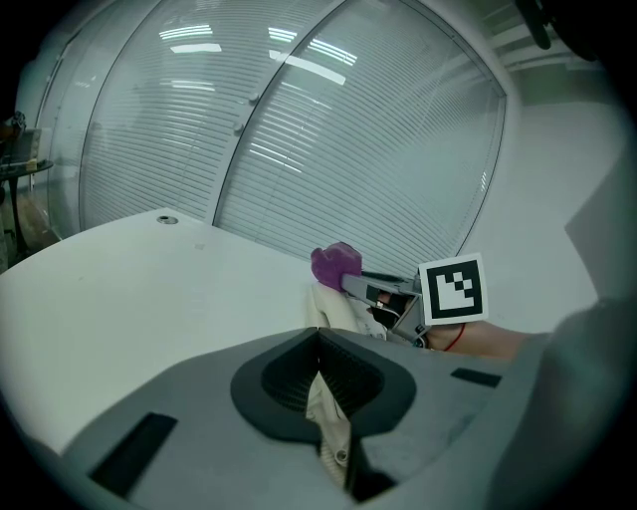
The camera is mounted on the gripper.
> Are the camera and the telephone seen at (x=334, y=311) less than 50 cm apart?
Yes
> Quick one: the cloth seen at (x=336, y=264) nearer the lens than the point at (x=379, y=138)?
Yes
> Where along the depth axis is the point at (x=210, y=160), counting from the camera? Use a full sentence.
The camera is separated from the point at (x=210, y=160) by 37.9 cm.
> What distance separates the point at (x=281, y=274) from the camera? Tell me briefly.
The scene depth at the point at (x=281, y=274) is 39.2 cm.
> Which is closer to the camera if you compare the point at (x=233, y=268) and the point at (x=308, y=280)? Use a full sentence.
Between the point at (x=308, y=280) and the point at (x=233, y=268), the nearer to the camera turns out to be the point at (x=233, y=268).
